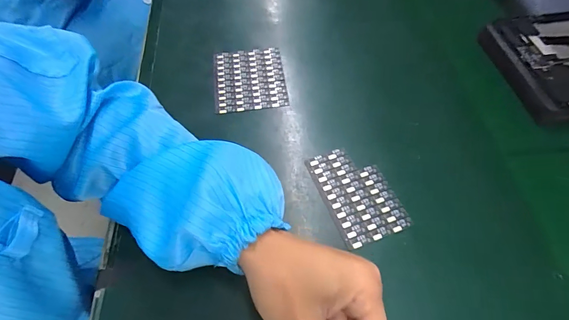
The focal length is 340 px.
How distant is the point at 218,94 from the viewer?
399 mm

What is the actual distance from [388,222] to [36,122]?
28.2cm

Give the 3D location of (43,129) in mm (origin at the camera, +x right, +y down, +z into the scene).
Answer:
(-161, -20, 229)

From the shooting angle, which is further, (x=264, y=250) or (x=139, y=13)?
(x=139, y=13)

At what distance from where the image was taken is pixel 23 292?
0.234m

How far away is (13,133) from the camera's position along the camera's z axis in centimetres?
21.6

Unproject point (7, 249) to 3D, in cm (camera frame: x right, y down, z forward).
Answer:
(-17.7, 5.7, 21.9)

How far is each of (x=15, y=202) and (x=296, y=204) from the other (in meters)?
0.211

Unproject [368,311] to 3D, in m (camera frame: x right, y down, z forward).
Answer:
(0.050, 0.091, 0.206)

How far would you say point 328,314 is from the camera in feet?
0.696

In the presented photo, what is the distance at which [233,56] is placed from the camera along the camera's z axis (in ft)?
1.408

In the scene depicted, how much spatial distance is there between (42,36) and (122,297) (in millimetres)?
223

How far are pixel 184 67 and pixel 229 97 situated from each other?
8.7cm

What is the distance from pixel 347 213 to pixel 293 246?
0.353 feet

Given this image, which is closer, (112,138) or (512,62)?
(112,138)

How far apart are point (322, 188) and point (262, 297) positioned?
14.3 centimetres

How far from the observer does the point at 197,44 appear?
445mm

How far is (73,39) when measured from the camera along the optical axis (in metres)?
0.280

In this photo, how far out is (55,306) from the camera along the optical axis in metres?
0.260

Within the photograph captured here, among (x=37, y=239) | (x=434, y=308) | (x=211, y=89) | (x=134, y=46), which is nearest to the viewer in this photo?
(x=37, y=239)

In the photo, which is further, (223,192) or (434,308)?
(434,308)

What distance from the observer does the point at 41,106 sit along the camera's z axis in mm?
231

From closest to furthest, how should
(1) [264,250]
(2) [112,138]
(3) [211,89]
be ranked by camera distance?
(1) [264,250] → (2) [112,138] → (3) [211,89]
